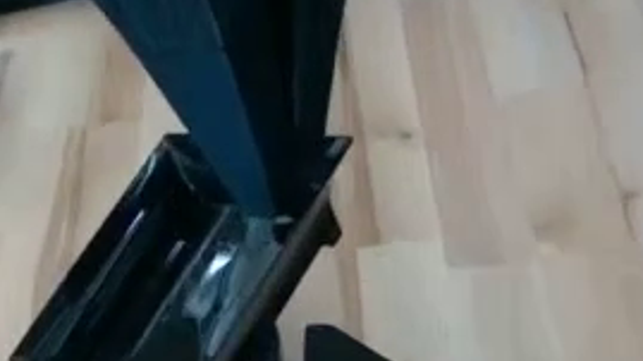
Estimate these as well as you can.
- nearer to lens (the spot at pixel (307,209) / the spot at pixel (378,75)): The spot at pixel (307,209).
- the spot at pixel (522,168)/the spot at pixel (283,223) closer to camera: The spot at pixel (283,223).
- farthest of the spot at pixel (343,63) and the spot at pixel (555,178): The spot at pixel (343,63).
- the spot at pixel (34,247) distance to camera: 459 mm.
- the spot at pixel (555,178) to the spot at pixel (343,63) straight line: 155 mm.
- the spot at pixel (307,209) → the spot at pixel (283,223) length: 5 mm.
